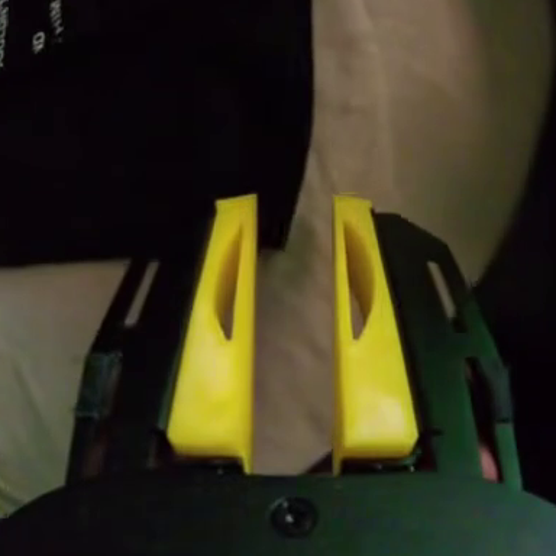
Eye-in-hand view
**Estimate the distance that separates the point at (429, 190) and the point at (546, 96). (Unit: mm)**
About 93 millimetres apart.

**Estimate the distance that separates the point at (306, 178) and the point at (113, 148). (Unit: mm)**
About 127 millimetres apart.

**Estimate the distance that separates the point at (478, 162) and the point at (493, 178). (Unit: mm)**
About 12 millimetres apart.

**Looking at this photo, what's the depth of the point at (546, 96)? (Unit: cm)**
Looks like 18.8 centimetres.

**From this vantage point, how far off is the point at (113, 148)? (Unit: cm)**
Somewhere near 24.2 centimetres.

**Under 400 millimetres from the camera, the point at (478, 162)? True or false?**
true

